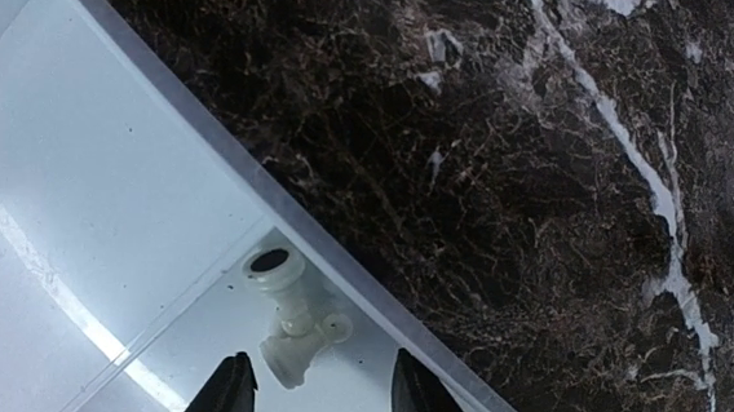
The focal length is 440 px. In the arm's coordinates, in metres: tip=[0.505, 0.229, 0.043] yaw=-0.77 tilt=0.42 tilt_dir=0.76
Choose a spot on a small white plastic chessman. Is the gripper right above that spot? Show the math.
Small white plastic chessman: at (309, 326)
Going straight down, the gripper lands at: (322, 346)
Offset right in the picture ≈ -0.003 m
Offset up in the picture ≈ 0.006 m
Picture right, in the arm's axes = (cos(yaw), sin(yaw)) = (cos(-0.77), sin(-0.77)) = (0.718, -0.696)
Picture up, in the arm's axes = (-sin(yaw), cos(yaw)) = (0.696, 0.718)
Move = offset right · picture right + offset up · picture up = -0.003 · (0.718, -0.696) + 0.006 · (0.696, 0.718) = (0.002, 0.006) m
Target = tip + move = (0.505, 0.229) + (0.002, 0.006) = (0.507, 0.235) m
Distance to move = √(0.002² + 0.006²) = 0.006 m
Lined up (within 0.02 m)? 0.006 < 0.02, so yes
